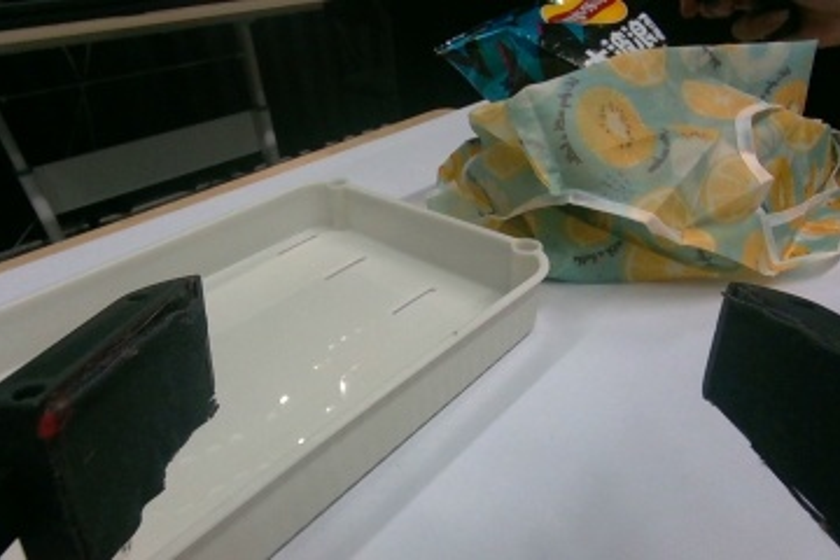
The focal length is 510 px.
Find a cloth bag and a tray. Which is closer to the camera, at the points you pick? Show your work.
Cloth bag: at (661, 176), depth ≈ 26.0 cm
Tray: at (360, 304), depth ≈ 30.9 cm
Compare the depths: 26.0 < 30.9
Answer: cloth bag
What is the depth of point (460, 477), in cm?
20.1
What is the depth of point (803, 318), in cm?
7.6
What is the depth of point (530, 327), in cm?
26.7
